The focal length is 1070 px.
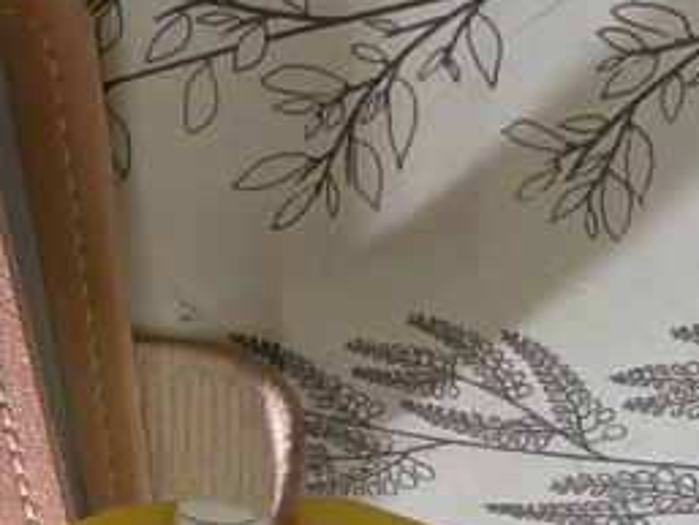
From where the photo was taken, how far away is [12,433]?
9.8cm

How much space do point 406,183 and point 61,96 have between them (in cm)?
3.4

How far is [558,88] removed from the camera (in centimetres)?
9.7

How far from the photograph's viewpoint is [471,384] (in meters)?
0.115

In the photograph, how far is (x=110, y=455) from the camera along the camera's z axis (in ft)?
0.358

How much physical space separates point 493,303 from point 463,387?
0.011 meters

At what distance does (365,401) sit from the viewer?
0.117m

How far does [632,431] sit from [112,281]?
0.184 ft

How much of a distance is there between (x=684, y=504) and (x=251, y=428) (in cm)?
4.7

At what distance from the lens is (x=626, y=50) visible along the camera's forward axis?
0.095m

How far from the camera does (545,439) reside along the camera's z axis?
11.8cm

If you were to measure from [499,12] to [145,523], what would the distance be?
0.171 ft

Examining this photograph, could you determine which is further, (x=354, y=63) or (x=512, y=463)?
(x=512, y=463)

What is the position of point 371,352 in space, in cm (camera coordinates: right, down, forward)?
(0.2, 0.9, 11.4)

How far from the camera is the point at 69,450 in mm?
104

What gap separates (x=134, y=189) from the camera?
105 millimetres

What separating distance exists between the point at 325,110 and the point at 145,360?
3.5cm

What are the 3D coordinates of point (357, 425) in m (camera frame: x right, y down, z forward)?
(0.001, 0.017, 0.119)

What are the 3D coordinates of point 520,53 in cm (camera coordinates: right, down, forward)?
(1.5, -1.9, 9.5)
